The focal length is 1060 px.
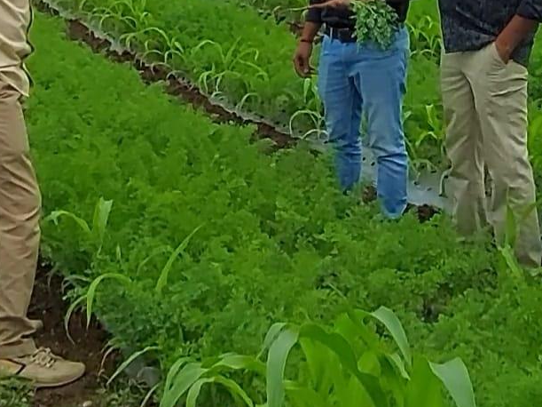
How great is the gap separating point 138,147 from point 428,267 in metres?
1.64

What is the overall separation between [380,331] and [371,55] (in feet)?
4.89

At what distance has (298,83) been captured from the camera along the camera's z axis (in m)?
6.25

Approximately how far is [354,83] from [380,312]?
92.5 inches

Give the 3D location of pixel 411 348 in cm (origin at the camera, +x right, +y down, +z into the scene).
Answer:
(40, 41, 302)

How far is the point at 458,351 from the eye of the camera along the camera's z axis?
114 inches

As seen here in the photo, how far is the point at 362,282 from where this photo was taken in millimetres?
3689

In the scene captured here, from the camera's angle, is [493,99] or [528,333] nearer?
[528,333]

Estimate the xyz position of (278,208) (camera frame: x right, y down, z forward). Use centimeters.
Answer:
(3, 2, 430)

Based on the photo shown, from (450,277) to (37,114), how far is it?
2.74 meters

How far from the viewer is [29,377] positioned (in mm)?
3621

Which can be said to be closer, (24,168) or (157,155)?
(24,168)

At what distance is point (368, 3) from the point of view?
434 centimetres

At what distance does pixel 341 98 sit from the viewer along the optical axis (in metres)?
4.71

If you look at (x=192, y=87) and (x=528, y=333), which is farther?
(x=192, y=87)

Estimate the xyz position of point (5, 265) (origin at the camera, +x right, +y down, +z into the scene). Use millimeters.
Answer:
(-880, 201, 3656)

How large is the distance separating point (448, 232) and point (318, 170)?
2.86ft

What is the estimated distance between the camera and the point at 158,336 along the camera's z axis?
3.38 m

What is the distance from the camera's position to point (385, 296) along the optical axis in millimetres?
3616

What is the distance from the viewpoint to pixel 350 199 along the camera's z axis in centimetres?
447

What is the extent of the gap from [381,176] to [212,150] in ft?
2.87

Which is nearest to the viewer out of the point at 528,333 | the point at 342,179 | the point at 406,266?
the point at 528,333

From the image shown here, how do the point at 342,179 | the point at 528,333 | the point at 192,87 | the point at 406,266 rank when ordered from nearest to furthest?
the point at 528,333
the point at 406,266
the point at 342,179
the point at 192,87
